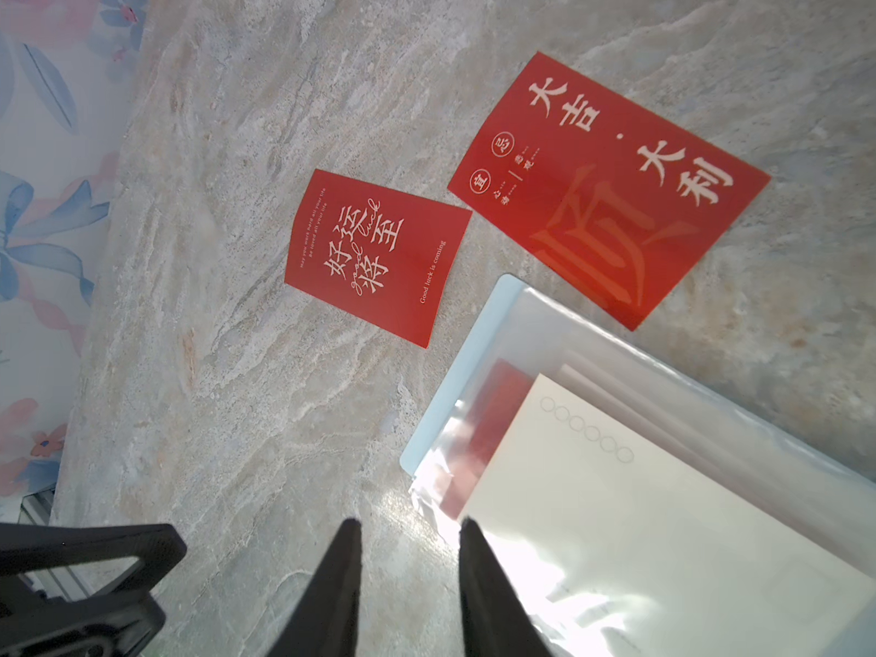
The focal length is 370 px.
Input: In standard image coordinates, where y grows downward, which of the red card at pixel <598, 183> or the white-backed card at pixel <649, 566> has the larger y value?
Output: The white-backed card
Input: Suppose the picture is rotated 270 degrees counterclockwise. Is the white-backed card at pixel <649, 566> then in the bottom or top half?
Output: Bottom
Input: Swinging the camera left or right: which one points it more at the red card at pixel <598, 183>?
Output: Right
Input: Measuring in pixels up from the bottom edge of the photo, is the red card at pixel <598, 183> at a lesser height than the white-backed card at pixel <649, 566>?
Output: No
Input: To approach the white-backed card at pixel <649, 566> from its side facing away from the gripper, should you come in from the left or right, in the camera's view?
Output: Right
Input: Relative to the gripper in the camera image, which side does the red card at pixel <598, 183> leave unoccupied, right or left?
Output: Left
